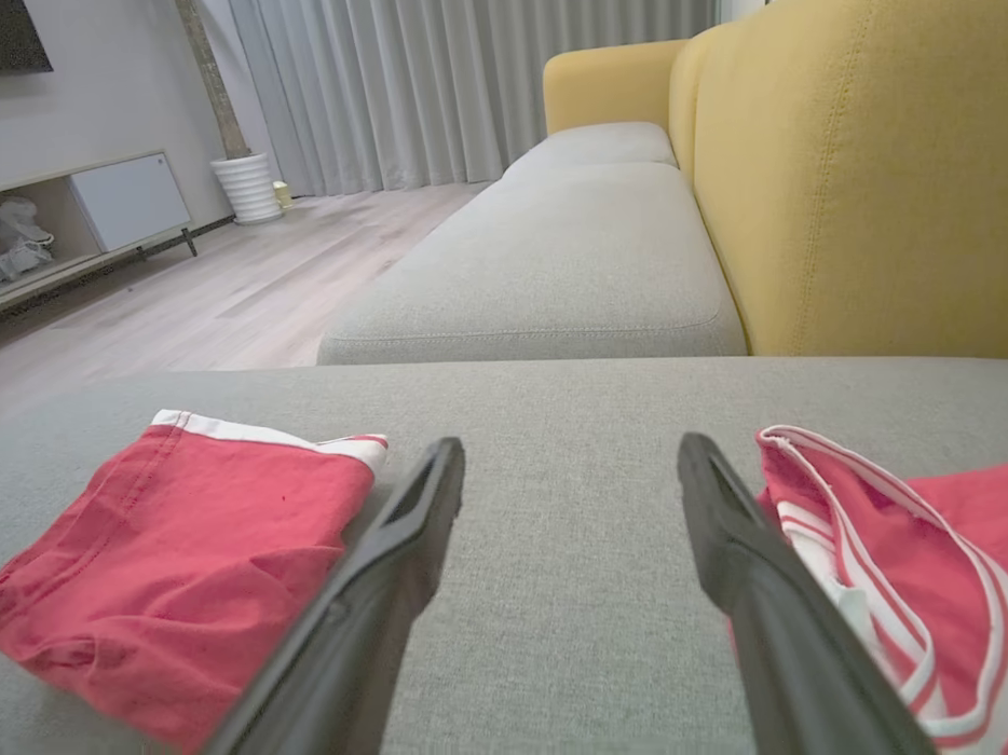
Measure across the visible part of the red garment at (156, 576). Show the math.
True size ≈ 14.7 cm
Endpoints: (71, 691), (268, 429)
Apparent size = √((268 - 71)² + (691 - 429)²) = 328 px
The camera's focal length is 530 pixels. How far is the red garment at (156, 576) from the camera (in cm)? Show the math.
Depth = focal length · true size / apparent size = 530 · 14.7 / 328 = 23.8 cm
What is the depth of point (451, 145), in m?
3.587
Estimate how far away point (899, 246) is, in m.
0.481
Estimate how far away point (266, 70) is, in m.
3.472
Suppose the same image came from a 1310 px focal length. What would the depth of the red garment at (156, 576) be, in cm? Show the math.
Depth = focal length · true size / apparent size = 1310 · 14.7 / 328 = 58.7 cm
